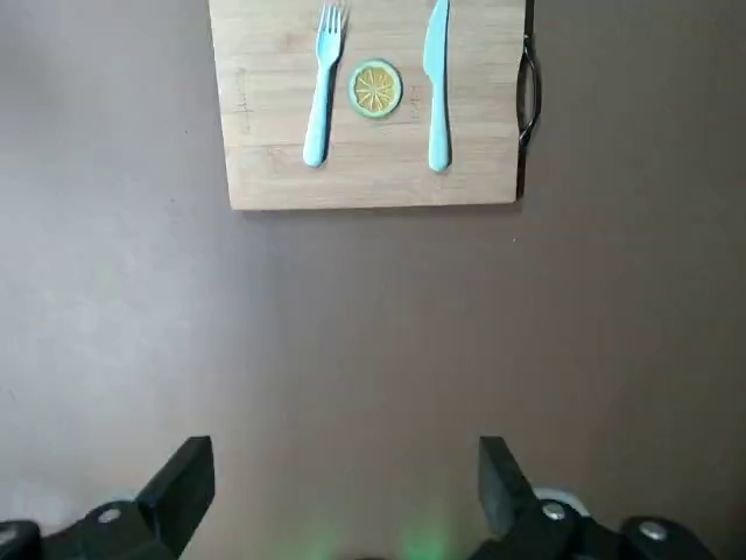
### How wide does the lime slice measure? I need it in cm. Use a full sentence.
Edge to edge, the lime slice spans 5.8 cm.

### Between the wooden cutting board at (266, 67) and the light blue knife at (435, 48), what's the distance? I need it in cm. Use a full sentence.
The Euclidean distance from the wooden cutting board at (266, 67) to the light blue knife at (435, 48) measures 18.7 cm.

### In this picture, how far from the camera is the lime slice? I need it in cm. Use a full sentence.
The lime slice is at a depth of 50.2 cm.

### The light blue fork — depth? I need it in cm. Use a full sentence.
As far as I can tell, the light blue fork is 48.6 cm from the camera.

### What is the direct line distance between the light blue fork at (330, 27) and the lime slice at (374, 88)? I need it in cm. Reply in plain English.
Straight-line distance, the light blue fork at (330, 27) to the lime slice at (374, 88): 7.8 cm.

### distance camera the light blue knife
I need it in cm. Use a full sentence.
The light blue knife sits 49.2 cm from the camera.

